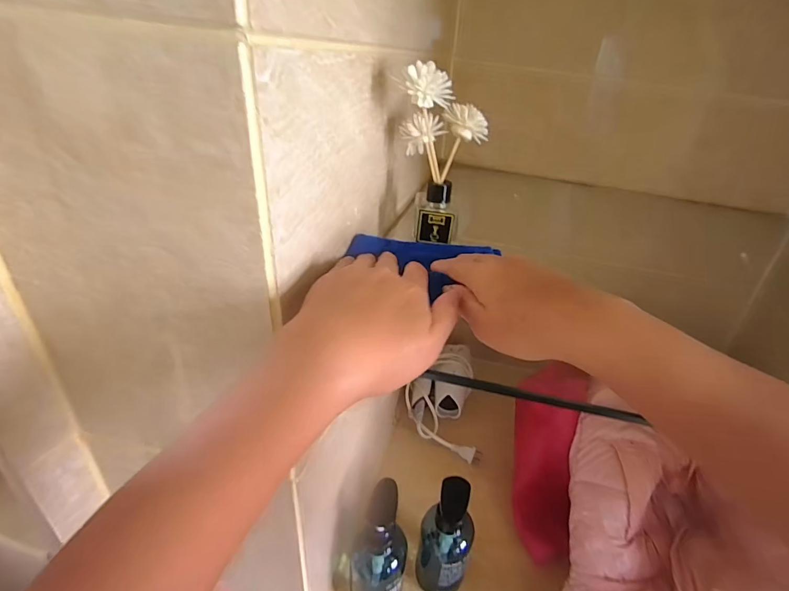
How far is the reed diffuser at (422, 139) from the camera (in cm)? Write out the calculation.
Edge pixels: (433, 62), (433, 243)
True span ~ 16.1 cm
Span in the image = 243 - 62 = 181 px
Focal length ~ 400 px
Distance from the camera = focal length * true span / span in the image = 400 * 16.1 / 181 = 35.6 cm
